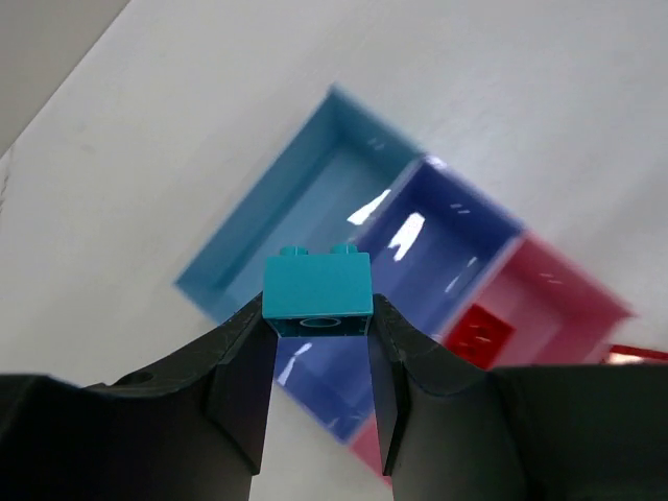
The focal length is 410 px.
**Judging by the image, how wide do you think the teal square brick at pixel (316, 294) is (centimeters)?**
3.1 cm

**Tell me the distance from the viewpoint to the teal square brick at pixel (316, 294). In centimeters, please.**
11.6 cm

